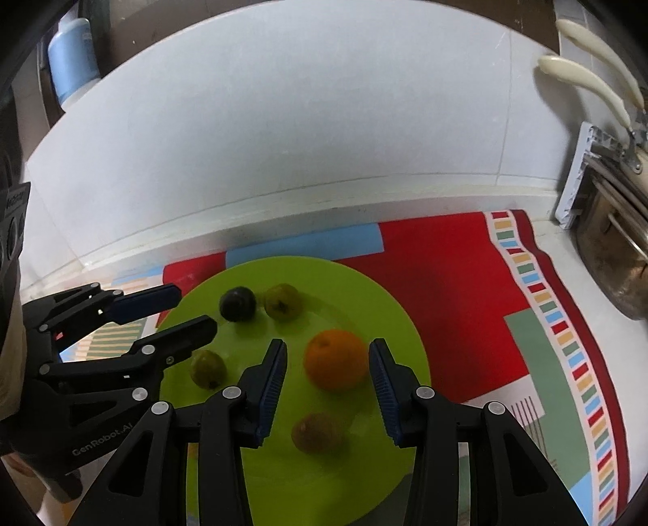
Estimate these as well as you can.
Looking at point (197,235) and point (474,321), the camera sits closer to point (474,321).
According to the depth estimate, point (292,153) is 202mm from the camera.
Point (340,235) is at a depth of 240mm.
